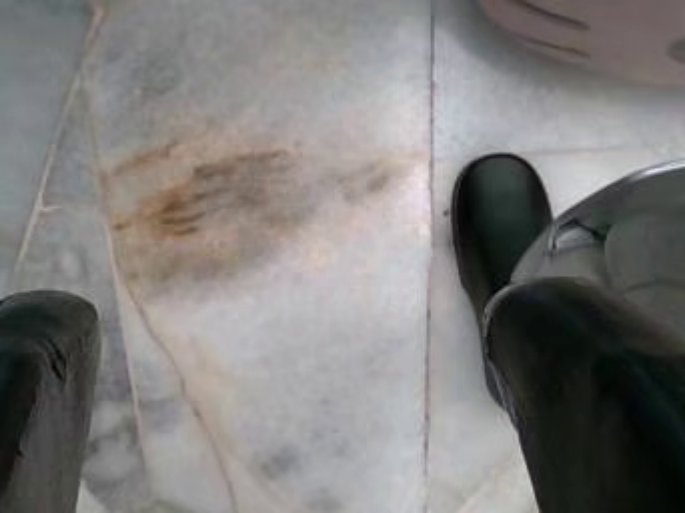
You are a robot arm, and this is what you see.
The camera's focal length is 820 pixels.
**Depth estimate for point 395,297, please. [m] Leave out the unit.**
0.639

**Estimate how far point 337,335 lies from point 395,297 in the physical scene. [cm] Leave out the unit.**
5.4

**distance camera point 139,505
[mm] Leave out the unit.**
668

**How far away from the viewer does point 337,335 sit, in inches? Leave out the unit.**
25.4

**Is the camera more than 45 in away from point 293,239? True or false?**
False.

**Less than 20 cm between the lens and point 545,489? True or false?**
True.

